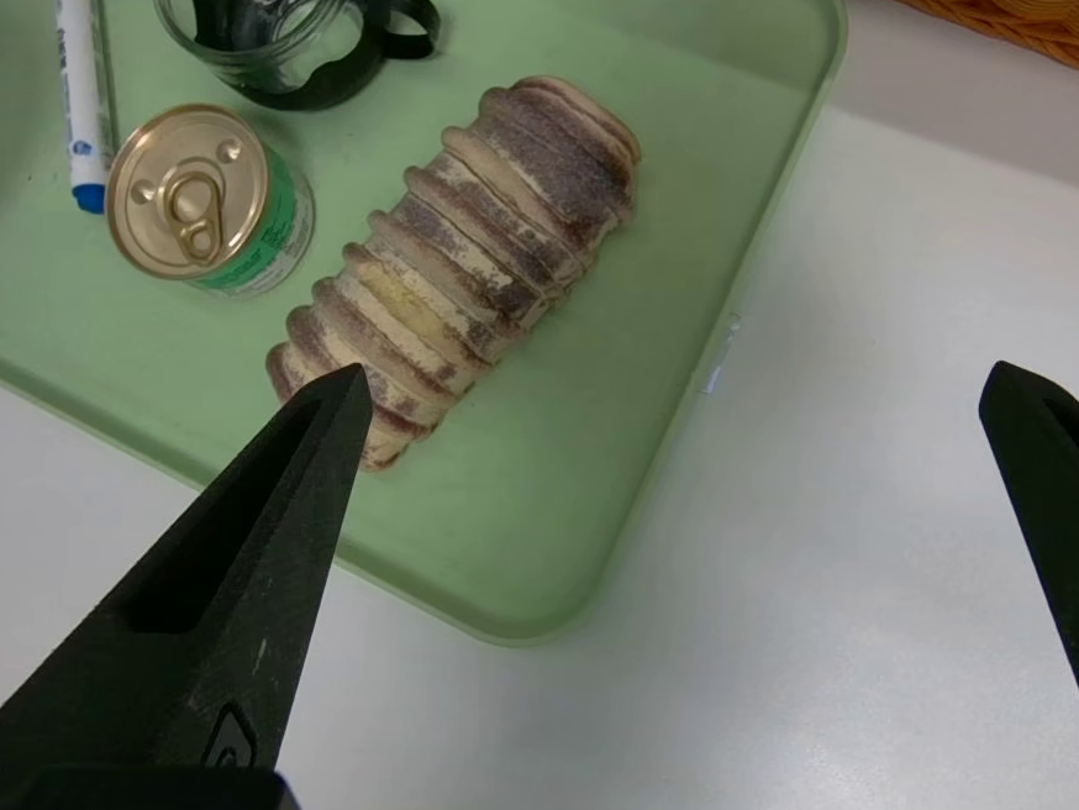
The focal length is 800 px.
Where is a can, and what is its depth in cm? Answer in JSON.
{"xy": [210, 200], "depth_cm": 28.9}
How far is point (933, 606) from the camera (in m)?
0.265
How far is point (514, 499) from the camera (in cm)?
29.1
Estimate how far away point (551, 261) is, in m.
0.269
